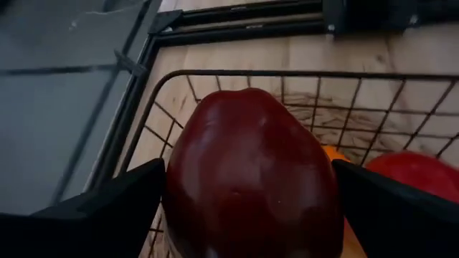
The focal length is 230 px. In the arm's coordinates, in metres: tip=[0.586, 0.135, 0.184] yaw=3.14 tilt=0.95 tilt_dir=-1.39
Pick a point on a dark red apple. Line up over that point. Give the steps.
Dark red apple: pixel (251, 175)
Spot straight below the gripper: (252, 171)
Error right in the picture ~ 0.003 m
Error up in the picture ~ -0.013 m
Picture right, in the arm's axes = (cos(yaw), sin(yaw)) = (cos(3.14), sin(3.14)) = (-1.000, 0.002)
Picture up, in the arm's axes = (-sin(yaw), cos(yaw)) = (-0.002, -1.000)
Move = error right * picture right + error up * picture up = 0.003 * (-1.000, 0.002) + (-0.013) * (-0.002, -1.000) = (-0.003, 0.013) m
New position = tip + move = (0.586, 0.135) + (-0.003, 0.013) = (0.583, 0.148) m
Distance to move = sqrt((-0.003)**2 + 0.013**2) = 0.013 m
Already lined up (within 0.02 m)? 0.013 < 0.02, so yes
